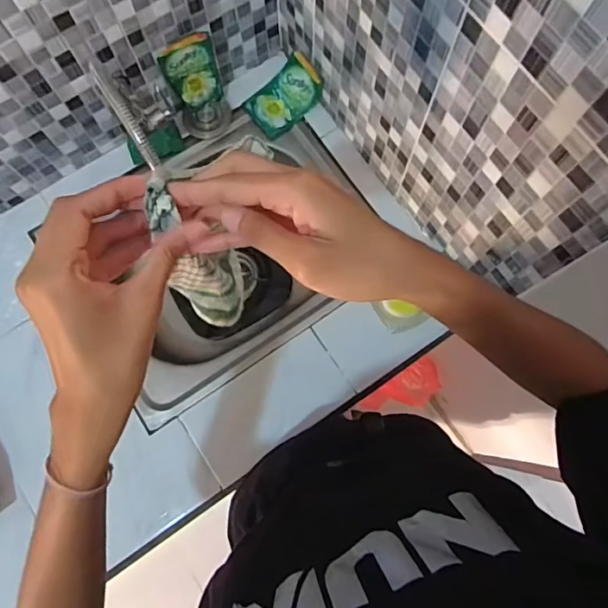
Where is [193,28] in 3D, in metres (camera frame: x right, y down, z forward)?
(-0.165, -0.413, 0.737)

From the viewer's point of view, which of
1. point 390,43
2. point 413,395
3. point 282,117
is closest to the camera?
point 390,43

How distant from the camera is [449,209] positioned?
0.70 meters

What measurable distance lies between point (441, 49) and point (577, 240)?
246 millimetres

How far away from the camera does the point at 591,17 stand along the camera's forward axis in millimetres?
362

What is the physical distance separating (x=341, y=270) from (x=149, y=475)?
23.66 inches

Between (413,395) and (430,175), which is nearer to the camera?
(430,175)

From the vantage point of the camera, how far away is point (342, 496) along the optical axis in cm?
46.7

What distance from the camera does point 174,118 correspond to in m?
0.85

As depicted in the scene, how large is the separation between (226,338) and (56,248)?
66.7 centimetres

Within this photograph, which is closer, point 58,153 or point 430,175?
point 430,175

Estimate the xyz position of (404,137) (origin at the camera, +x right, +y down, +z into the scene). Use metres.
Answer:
(0.143, -0.236, 0.699)

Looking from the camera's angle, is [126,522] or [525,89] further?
[126,522]

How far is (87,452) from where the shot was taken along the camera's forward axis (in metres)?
0.30

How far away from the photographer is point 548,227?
0.54 metres

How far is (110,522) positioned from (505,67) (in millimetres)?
758

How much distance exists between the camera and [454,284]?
298mm

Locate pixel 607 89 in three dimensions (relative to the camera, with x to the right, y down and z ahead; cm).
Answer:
(23.5, -16.6, 38.2)

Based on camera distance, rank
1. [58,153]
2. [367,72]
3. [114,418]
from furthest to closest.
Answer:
1. [58,153]
2. [367,72]
3. [114,418]

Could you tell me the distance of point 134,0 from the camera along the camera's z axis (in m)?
0.65

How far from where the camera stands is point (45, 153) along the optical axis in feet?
2.55

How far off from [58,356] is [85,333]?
0.03 meters

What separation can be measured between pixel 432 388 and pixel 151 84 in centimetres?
89.6
